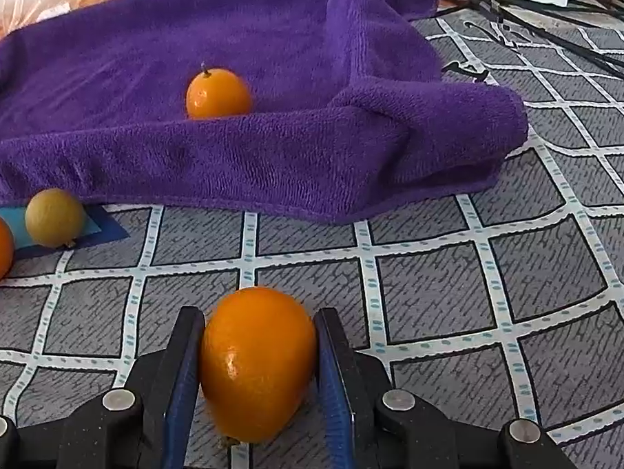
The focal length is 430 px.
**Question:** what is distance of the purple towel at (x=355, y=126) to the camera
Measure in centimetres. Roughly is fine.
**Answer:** Estimated at 14cm.

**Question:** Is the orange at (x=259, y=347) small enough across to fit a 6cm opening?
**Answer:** yes

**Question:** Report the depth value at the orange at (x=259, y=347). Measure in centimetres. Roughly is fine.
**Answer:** 10cm or so.

